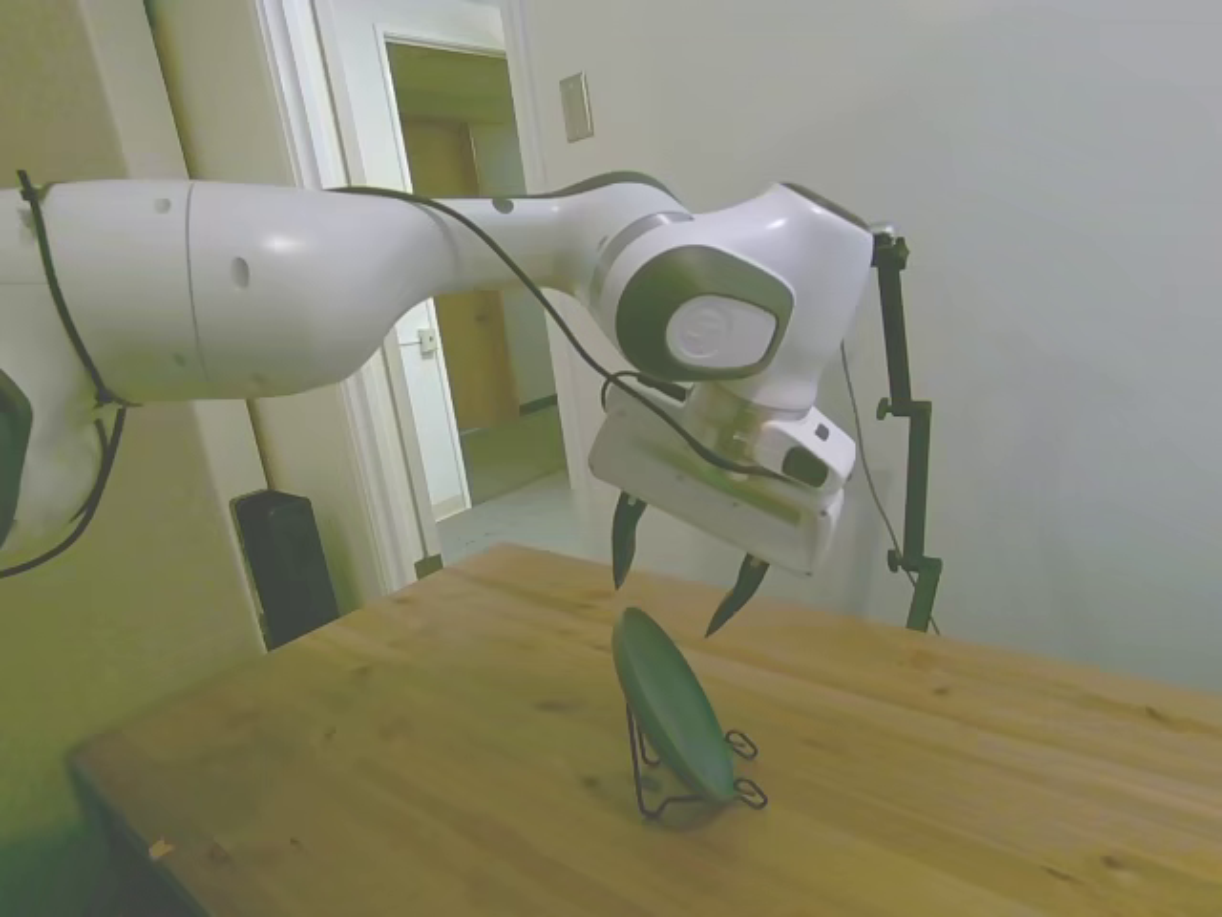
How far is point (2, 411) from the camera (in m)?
0.304
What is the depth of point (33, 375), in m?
0.328
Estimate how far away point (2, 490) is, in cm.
30.3
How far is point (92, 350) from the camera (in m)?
0.335
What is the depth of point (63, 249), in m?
0.323
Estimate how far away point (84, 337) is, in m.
0.332
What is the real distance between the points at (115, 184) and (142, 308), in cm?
6.5
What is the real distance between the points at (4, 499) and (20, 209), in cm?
12.8
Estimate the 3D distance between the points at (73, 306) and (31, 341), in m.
0.023
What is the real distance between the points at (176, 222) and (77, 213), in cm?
3.9
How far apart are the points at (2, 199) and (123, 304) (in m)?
0.070
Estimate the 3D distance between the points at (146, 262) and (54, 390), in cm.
7.1
